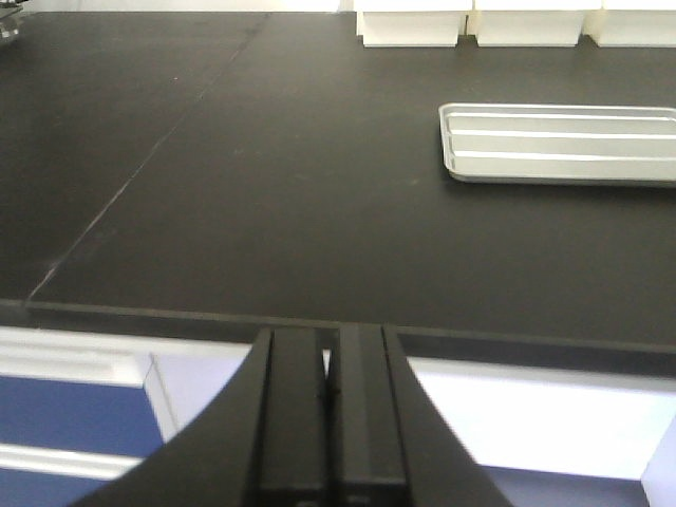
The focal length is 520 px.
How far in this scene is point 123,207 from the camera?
42.3 cm

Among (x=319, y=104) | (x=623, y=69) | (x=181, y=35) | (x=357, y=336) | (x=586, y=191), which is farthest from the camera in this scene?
(x=181, y=35)

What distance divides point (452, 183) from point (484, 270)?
11.1 cm

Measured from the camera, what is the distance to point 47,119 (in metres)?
0.57

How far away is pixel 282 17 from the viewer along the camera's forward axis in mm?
889

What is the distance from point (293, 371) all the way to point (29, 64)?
78.6 centimetres

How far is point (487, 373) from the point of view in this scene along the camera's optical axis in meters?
0.32

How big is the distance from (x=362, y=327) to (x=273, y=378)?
0.03 metres

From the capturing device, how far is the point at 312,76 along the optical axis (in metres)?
0.66

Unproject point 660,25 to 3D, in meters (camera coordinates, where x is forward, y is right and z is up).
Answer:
(0.669, 0.427, 0.262)

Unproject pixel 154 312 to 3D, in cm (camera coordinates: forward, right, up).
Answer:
(32.9, -10.8, -5.2)

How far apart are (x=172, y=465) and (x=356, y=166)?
40.4 centimetres

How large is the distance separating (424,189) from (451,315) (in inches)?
5.60

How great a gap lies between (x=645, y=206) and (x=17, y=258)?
467 millimetres

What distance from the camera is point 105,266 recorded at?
0.36 m

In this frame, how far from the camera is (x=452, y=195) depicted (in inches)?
16.50

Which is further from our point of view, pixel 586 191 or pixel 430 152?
pixel 430 152

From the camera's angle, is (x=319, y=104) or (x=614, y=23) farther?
(x=614, y=23)

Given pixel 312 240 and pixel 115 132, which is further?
pixel 115 132

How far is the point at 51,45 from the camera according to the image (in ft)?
2.63

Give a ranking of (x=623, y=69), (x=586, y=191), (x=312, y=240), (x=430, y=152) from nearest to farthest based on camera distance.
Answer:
(x=312, y=240)
(x=586, y=191)
(x=430, y=152)
(x=623, y=69)

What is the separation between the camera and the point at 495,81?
2.014 ft

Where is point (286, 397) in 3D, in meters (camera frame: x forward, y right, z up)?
(0.095, -0.007, -0.030)
